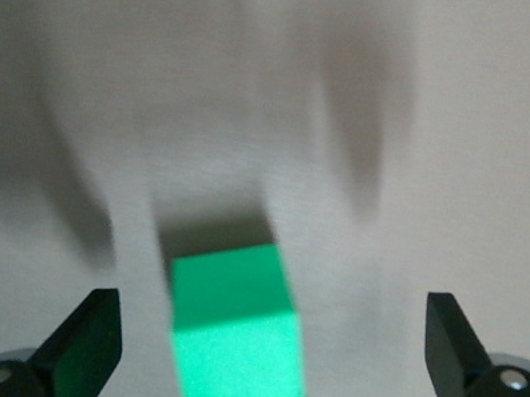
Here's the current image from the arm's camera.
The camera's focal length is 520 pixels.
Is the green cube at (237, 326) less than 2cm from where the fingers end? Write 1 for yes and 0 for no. 0
